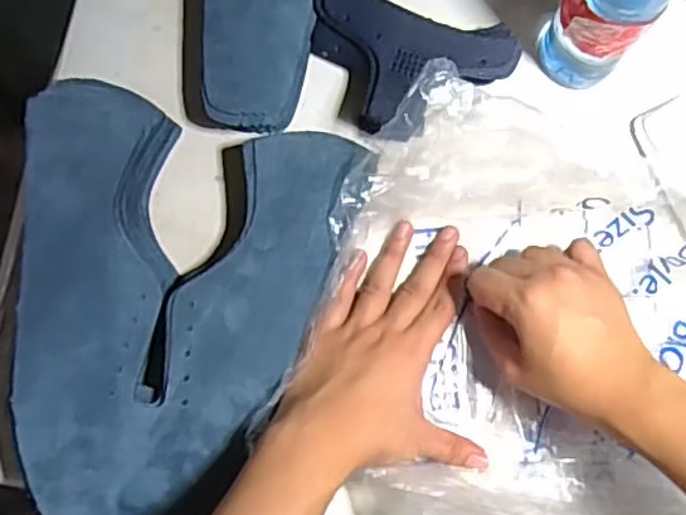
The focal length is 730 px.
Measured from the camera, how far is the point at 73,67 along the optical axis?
561 mm

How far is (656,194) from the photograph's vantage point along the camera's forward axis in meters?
0.511

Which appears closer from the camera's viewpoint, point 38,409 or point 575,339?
point 575,339

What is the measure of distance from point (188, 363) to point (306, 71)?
229 mm

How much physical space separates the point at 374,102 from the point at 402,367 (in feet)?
0.603

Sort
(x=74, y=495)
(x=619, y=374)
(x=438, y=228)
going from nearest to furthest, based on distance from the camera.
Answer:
(x=619, y=374) → (x=74, y=495) → (x=438, y=228)

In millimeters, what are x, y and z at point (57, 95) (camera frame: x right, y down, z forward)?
(-187, -108, 513)

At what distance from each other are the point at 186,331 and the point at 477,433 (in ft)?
0.687

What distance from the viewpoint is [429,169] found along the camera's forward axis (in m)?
0.506

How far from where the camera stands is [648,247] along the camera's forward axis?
514 millimetres

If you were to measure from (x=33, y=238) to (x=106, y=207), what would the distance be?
0.049 metres

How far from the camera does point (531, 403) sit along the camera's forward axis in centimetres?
50.5

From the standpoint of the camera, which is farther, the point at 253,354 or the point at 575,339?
the point at 253,354

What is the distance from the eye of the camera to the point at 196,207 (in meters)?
0.542

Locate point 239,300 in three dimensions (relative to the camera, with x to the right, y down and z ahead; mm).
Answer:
(-66, 28, 490)

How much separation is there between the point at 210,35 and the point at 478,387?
30.8cm

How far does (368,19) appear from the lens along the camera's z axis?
51.8cm

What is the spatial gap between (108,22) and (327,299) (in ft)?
0.874

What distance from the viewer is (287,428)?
0.436 metres

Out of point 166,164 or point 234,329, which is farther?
point 166,164

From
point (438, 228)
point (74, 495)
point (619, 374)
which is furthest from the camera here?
point (438, 228)

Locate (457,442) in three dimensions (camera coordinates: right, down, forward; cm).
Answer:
(7.9, 12.6, 49.6)

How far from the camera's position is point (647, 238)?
0.513 m
